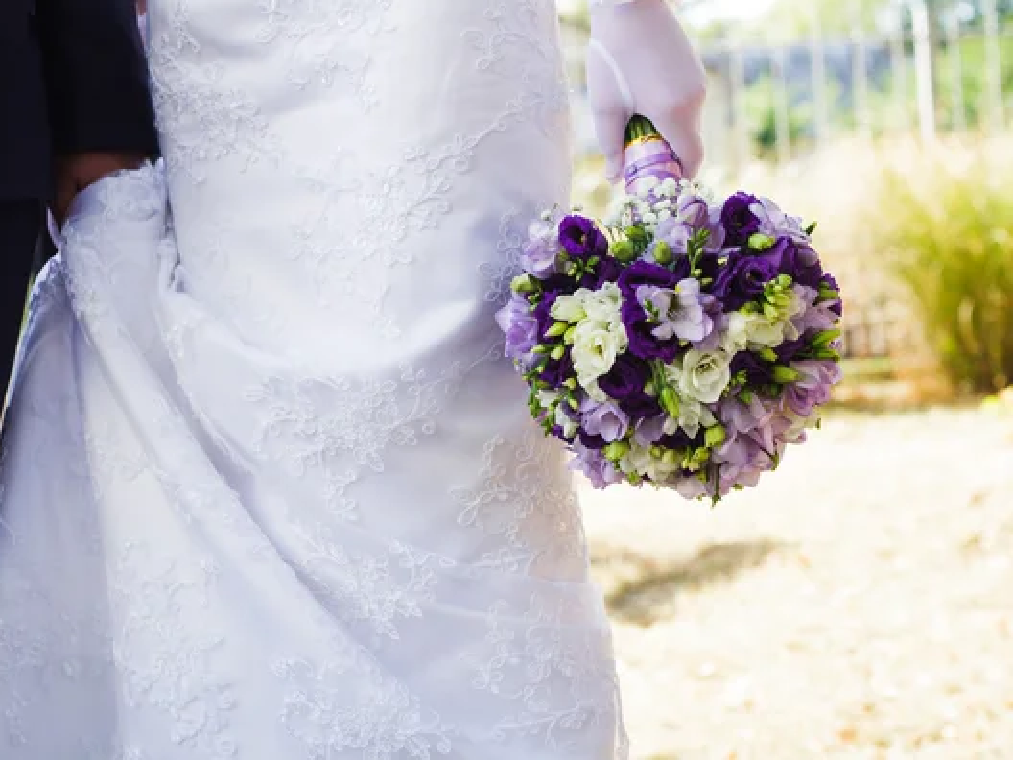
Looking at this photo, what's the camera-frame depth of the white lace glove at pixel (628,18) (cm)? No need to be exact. 132cm
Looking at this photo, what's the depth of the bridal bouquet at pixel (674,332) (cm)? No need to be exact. 119cm
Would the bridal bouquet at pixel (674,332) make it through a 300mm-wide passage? Yes
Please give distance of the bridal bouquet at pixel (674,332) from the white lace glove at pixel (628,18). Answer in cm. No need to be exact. 25cm
